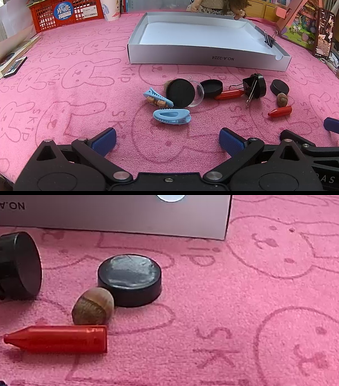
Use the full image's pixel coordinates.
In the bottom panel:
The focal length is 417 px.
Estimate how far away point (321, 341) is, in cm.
19.4
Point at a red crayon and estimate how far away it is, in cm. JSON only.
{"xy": [58, 337], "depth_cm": 17.7}
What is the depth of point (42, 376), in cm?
17.1
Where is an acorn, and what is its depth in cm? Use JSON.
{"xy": [93, 307], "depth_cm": 18.8}
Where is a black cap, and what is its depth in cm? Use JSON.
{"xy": [129, 280], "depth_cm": 21.1}
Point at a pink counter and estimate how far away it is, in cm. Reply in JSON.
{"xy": [320, 293], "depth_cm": 22.6}
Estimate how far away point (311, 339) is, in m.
0.194
